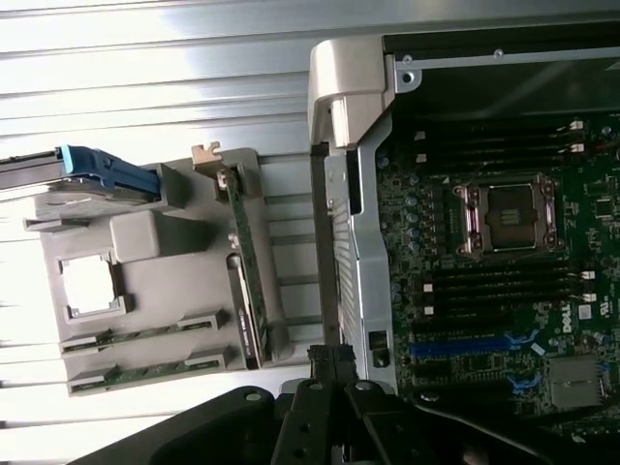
depth to the holder at 145,232 (inches):
9
distance between the spot at 79,342 and the spot at 568,178 (inches):
19
less depth (the square silver CPU chip at 93,285 vs the expansion card at 242,261):
expansion card
